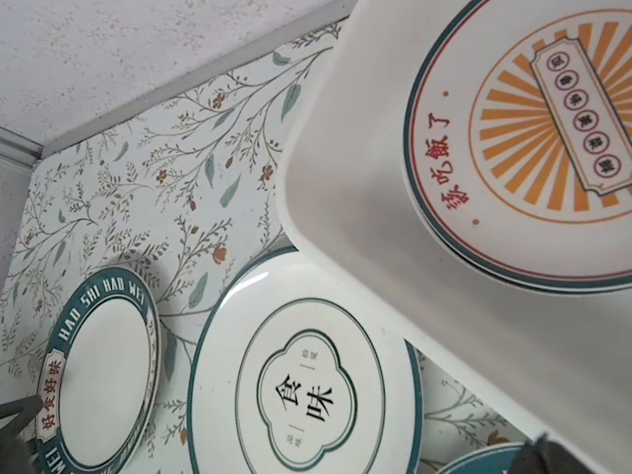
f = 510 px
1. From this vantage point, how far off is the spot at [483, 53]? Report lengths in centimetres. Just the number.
30.9
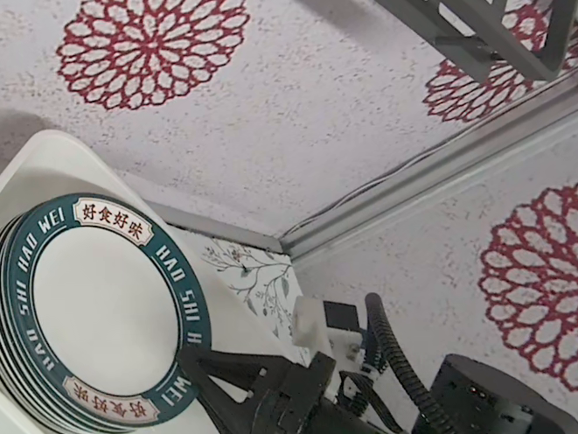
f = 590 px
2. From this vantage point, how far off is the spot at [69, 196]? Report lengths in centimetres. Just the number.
46.9
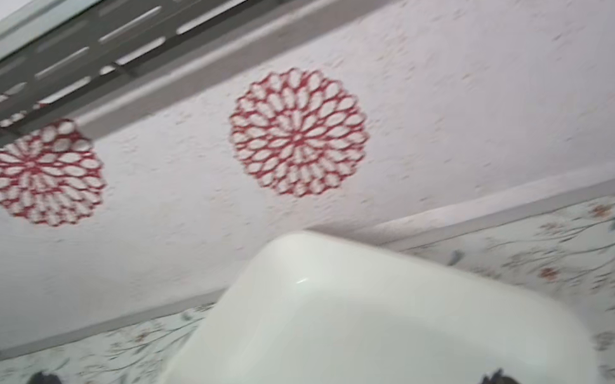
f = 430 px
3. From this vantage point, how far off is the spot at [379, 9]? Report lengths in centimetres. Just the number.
44.6
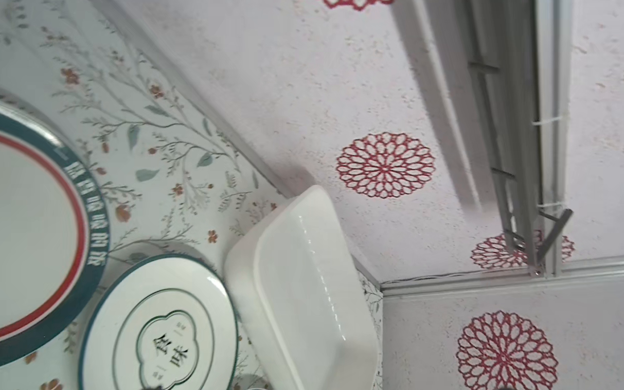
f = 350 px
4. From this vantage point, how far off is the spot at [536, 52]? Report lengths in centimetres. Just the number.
35.9
